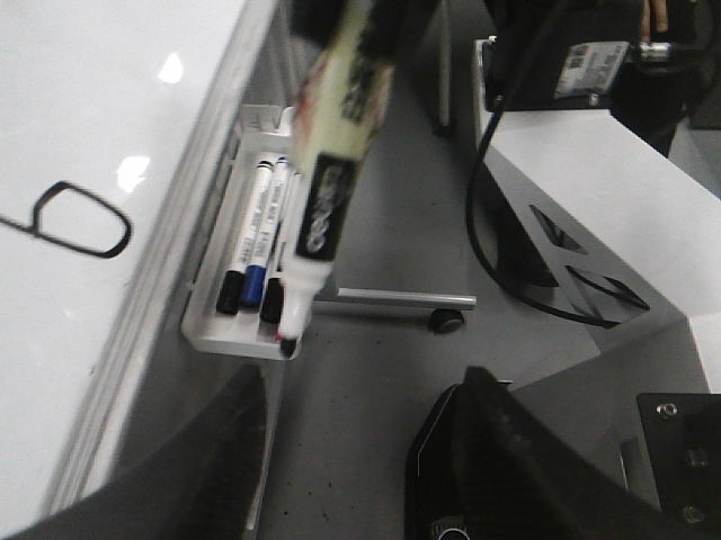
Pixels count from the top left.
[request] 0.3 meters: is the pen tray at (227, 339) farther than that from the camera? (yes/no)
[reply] yes
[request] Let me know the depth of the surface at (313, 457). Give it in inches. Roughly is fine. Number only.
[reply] 43
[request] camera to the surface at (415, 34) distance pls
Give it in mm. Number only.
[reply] 143
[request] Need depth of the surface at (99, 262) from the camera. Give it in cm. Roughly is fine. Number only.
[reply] 23
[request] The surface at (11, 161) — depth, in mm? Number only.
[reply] 220
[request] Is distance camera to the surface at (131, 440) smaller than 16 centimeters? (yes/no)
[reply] no
